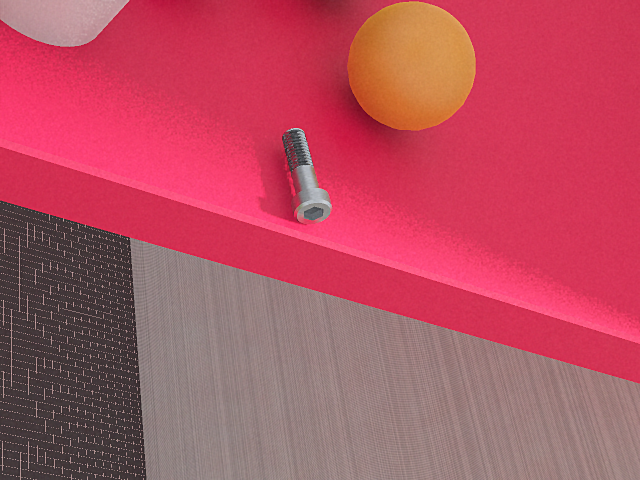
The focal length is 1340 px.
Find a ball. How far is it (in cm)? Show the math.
Location: (411, 65)
Edge pixels: (347, 65), (475, 65)
Apparent span = 475 - 347 = 128 px
Physical span ≈ 5.6 cm
Distance = focal length * physical span / apparent span = 1340 * 5.6 / 128 = 58.6 cm
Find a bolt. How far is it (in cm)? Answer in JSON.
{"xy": [305, 180], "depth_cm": 52.8}
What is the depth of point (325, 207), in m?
0.523
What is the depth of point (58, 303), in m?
1.424
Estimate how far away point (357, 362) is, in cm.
108.8
